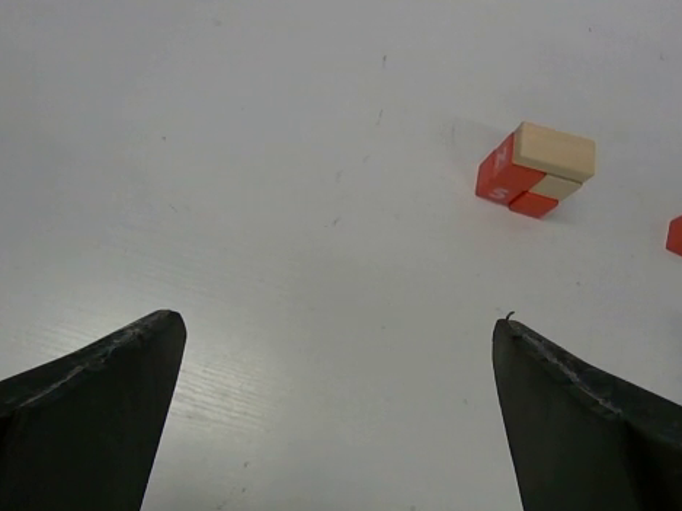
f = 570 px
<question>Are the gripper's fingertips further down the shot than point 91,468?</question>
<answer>no</answer>
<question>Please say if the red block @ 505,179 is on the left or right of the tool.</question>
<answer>right</answer>
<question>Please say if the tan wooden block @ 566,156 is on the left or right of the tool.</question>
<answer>right</answer>
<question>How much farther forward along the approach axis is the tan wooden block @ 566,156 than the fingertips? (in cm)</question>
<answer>23.9</answer>
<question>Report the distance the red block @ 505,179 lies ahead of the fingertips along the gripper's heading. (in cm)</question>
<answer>24.7</answer>
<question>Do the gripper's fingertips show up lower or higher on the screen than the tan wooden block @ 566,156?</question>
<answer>lower</answer>
